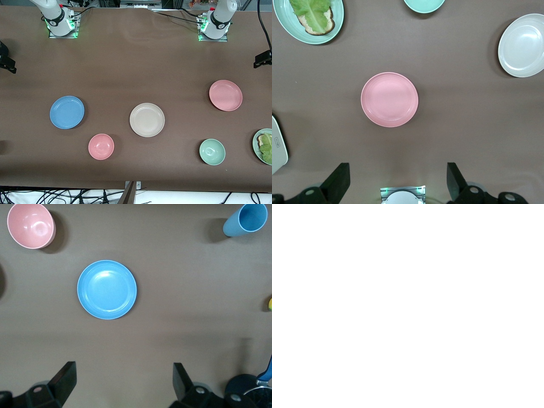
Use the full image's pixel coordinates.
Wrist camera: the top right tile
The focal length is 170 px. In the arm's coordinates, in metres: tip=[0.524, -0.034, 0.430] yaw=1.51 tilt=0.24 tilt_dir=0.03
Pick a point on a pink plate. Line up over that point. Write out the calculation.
Pink plate: at (389, 99)
Going straight down, the gripper lands at: (403, 82)
Error right in the picture ≈ -0.052 m
Error up in the picture ≈ -0.061 m
Picture right, in the arm's axes = (cos(yaw), sin(yaw)) = (cos(1.51), sin(1.51)) = (0.061, 0.998)
Picture up, in the arm's axes = (-sin(yaw), cos(yaw)) = (-0.998, 0.061)
Move = error right * picture right + error up * picture up = -0.052 * (0.061, 0.998) + (-0.061) * (-0.998, 0.061) = (0.058, -0.056) m
Goal = tip + move = (0.524, -0.034) + (0.058, -0.056) = (0.582, -0.090) m
Length of the move = sqrt(0.058^2 + (-0.056)^2) = 0.081 m
Lined up before the move (within 0.02 m)? 0.081 >= 0.02, so no
